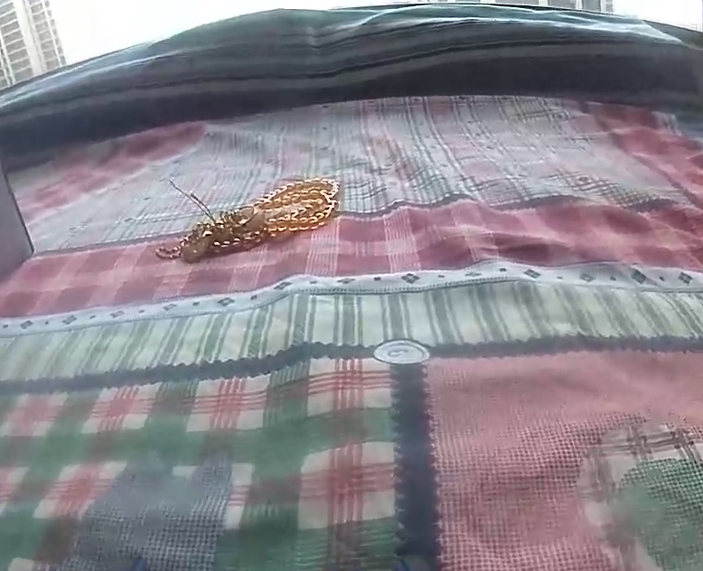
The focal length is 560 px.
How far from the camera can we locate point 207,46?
649 mm

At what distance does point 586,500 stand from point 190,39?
68.9 centimetres

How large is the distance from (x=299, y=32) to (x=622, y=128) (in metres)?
0.387

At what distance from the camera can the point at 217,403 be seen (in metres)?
0.216

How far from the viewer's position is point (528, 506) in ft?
0.517

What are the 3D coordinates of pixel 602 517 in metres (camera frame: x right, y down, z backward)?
(0.081, 0.067, -0.150)

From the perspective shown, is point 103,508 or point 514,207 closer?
point 103,508

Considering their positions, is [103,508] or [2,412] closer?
[103,508]

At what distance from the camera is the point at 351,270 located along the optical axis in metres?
0.302

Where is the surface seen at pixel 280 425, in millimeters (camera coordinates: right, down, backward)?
(-26, 51, -199)

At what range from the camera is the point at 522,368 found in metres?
0.217

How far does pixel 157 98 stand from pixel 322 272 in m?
0.489

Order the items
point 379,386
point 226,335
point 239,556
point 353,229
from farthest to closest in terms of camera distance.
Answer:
1. point 353,229
2. point 226,335
3. point 379,386
4. point 239,556

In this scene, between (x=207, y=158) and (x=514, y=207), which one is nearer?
(x=514, y=207)

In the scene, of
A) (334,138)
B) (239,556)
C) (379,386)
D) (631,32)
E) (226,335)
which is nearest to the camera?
(239,556)

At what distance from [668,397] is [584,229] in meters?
0.159

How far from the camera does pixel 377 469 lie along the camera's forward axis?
0.571ft

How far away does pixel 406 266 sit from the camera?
0.301 m

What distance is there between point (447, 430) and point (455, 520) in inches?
1.53

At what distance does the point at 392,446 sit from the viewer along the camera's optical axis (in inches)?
7.18

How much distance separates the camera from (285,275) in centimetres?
30.3

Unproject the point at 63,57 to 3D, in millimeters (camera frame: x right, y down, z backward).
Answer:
(-469, -427, -819)

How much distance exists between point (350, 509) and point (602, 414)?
0.102 metres
